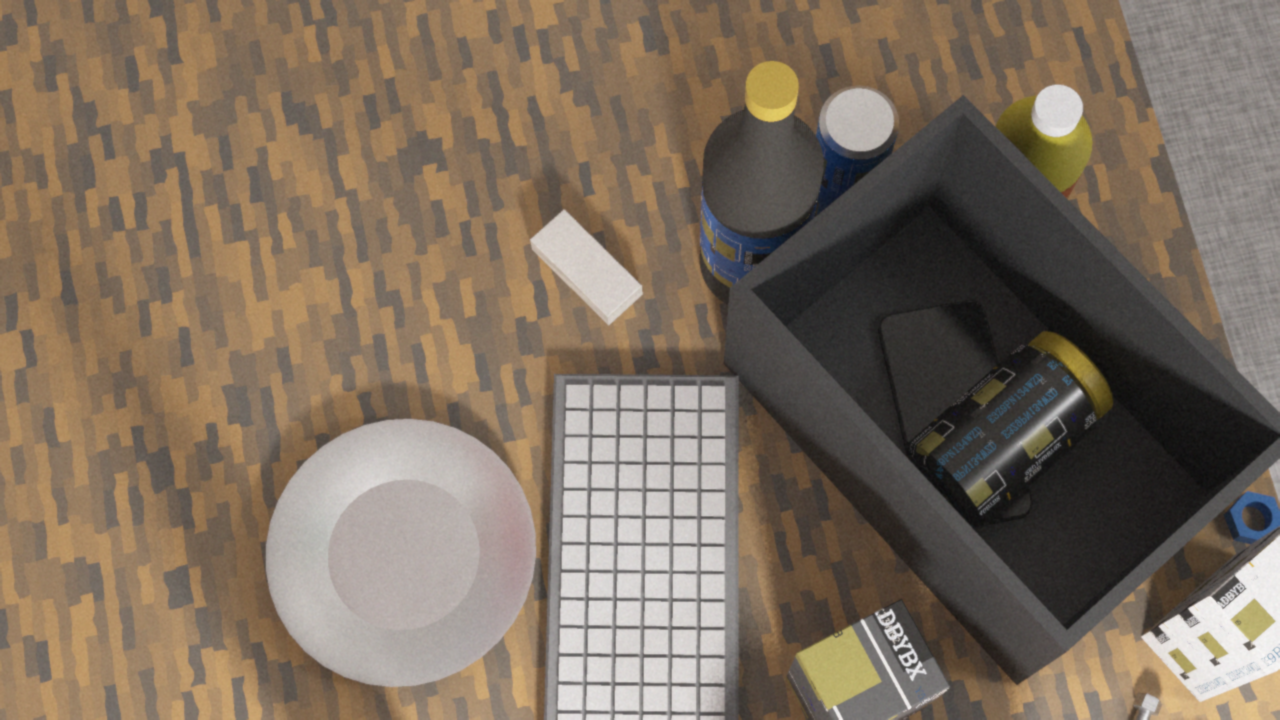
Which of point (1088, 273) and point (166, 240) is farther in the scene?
point (166, 240)

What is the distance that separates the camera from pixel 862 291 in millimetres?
1352

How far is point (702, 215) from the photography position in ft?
4.115

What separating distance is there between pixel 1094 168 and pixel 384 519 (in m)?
0.573

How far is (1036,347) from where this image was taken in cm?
126.5

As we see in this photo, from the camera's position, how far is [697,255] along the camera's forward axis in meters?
1.366

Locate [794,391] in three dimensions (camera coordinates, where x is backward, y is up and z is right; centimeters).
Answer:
(-122.5, -2.0, 10.0)

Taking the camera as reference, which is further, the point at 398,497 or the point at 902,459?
the point at 398,497

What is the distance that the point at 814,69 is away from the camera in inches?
55.33

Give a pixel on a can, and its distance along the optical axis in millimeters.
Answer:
[853,138], 1245 millimeters

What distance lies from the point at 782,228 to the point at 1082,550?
0.319 m

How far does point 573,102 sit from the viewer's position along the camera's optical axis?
140.1 centimetres

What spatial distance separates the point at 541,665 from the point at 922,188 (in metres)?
0.420

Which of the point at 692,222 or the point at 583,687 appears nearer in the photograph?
the point at 583,687

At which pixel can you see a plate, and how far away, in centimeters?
(400,552), 130.4 centimeters

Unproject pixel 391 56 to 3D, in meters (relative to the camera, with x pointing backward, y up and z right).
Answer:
(-1.415, 0.228, -0.187)

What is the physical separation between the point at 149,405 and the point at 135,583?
0.419 ft

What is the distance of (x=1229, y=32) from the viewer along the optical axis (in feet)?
7.001

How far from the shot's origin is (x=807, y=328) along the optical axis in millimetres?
1345
